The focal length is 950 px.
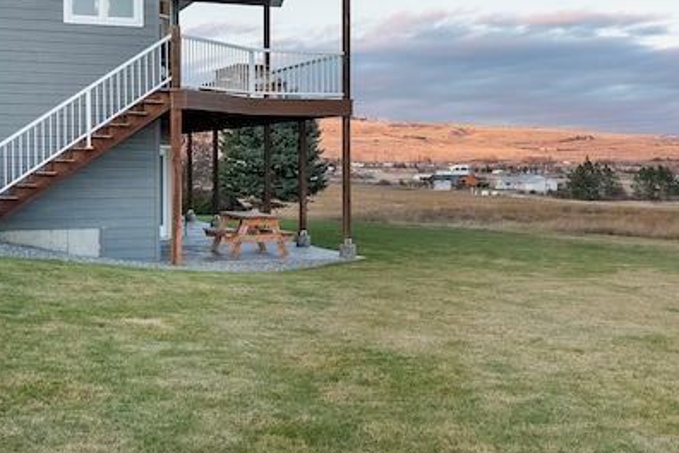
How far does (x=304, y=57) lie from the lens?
1766cm

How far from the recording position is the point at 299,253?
61.7 feet

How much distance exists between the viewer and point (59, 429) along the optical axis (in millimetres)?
6448

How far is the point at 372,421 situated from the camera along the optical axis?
6.97m

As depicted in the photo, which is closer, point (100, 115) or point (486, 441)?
point (486, 441)

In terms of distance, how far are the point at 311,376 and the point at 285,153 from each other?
83.4 feet

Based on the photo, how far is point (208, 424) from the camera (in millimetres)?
6739

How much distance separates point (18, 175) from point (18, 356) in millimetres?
8604

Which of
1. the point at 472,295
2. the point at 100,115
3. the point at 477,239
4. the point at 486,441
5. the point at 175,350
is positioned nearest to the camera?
the point at 486,441

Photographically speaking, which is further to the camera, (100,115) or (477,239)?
(477,239)

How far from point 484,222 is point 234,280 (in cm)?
1964

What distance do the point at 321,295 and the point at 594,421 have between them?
6316 mm

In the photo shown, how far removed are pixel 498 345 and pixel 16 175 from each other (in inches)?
375

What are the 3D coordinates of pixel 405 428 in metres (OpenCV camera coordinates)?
(0.47, 1.42, 6.82)

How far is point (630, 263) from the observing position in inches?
780

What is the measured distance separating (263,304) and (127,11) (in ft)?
23.9

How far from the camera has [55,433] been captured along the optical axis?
6378 millimetres

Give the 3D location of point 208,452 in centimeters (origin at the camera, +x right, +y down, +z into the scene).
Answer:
(-83, 143, 621)

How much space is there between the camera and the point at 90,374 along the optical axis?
7.70 metres

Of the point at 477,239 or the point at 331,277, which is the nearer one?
the point at 331,277

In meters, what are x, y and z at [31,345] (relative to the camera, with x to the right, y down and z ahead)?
(-2.62, 1.01, 8.37)

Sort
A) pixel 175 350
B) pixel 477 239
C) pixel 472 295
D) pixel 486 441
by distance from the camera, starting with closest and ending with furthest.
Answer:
pixel 486 441 → pixel 175 350 → pixel 472 295 → pixel 477 239

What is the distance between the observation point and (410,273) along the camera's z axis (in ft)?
53.0
